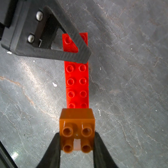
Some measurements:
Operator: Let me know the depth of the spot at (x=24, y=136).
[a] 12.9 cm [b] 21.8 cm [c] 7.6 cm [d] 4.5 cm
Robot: b
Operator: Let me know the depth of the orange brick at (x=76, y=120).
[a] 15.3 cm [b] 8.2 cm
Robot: b
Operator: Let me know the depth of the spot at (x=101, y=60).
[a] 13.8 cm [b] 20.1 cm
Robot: b
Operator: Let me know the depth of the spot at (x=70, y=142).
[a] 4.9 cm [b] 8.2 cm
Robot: b
